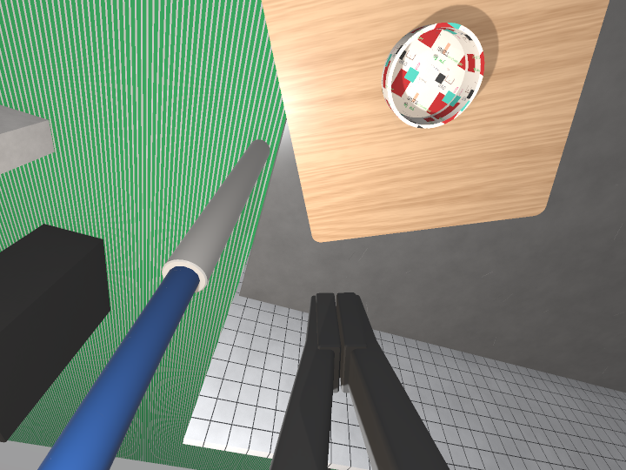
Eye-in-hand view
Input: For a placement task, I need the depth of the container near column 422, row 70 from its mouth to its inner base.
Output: 4.2cm
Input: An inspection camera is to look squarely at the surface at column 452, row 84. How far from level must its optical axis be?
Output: 90°
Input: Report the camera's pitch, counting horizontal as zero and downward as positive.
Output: 56°
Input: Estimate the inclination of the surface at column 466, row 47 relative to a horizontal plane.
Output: 88°
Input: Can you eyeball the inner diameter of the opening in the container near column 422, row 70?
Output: 10.3cm
